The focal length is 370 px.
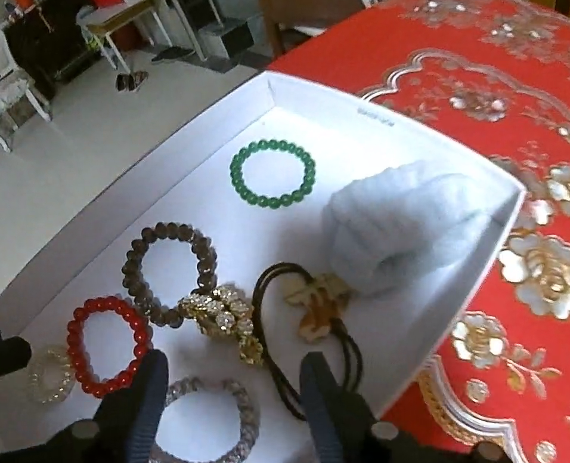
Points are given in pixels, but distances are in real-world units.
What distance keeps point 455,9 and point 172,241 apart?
1.438ft

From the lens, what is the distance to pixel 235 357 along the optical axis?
0.567 feet

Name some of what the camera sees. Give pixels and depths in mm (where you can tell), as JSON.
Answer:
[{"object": "black hair tie", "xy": [276, 377]}, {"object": "green bead bracelet", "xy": [236, 176]}, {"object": "pale blue fluffy scrunchie", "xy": [400, 228], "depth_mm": 161}, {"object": "brown bead bracelet", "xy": [130, 269]}]

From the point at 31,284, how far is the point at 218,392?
160 mm

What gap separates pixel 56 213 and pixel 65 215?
84mm

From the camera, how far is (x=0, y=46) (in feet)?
6.52

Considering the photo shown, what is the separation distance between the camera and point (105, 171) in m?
1.64

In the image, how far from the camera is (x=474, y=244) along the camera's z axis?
17.3 centimetres

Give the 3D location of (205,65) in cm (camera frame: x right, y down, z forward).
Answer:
(-44.7, -102.1, 203.7)

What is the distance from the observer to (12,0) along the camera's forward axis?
2.17m

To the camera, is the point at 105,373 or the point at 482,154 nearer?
the point at 105,373

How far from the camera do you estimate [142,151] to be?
5.401 feet

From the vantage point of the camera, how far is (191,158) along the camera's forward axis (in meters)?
0.26

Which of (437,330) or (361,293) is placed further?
(361,293)

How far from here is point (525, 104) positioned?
0.24 meters

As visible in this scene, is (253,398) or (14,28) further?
(14,28)

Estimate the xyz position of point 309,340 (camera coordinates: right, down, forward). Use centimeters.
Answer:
(1.2, 5.1, 16.9)

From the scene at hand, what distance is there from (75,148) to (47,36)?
1465 mm
